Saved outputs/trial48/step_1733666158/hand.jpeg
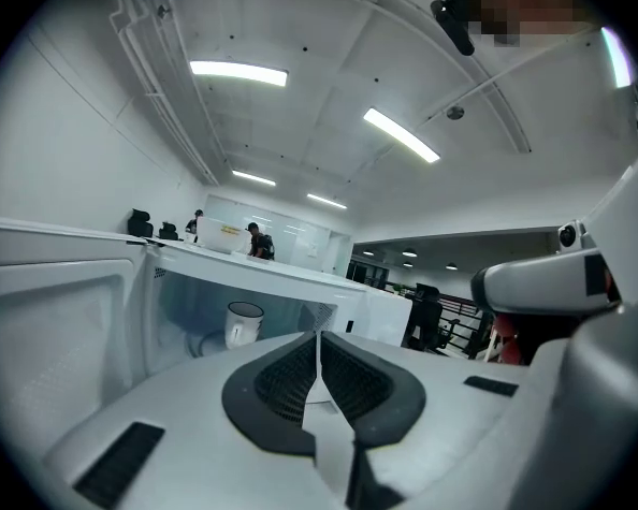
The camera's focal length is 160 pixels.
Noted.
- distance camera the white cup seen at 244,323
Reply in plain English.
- The camera is 0.28 meters from the white cup seen at 244,323.
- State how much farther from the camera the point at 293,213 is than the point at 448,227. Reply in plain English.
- The point at 293,213 is 2.63 meters farther back.
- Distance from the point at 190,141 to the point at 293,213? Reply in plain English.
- It's about 3.54 meters.
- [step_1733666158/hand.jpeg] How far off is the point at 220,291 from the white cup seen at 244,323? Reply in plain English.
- About 0.20 meters, straight-line.
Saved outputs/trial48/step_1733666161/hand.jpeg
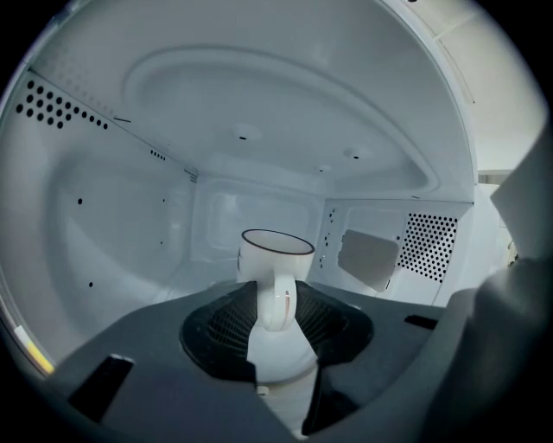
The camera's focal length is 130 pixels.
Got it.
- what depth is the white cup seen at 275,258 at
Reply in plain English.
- That's 0.10 meters.
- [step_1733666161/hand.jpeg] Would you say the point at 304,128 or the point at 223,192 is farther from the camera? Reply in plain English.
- The more distant is the point at 223,192.
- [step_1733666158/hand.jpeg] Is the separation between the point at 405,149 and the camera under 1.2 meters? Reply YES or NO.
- NO
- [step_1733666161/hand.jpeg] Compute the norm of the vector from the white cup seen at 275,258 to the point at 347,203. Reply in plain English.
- Estimated: 0.20 meters.
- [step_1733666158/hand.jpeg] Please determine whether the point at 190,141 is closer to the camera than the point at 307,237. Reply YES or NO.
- YES
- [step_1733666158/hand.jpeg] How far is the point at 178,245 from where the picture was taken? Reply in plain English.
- The camera is 0.19 meters from the point at 178,245.
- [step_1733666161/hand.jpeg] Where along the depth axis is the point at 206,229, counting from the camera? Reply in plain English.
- The camera is 0.24 meters from the point at 206,229.
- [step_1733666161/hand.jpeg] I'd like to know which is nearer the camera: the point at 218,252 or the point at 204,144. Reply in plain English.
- Pretty sure it's the point at 204,144.
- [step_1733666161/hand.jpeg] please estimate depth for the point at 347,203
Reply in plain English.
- Roughly 0.23 meters from the viewpoint.
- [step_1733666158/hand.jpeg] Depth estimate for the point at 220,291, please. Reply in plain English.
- About 0.42 meters.
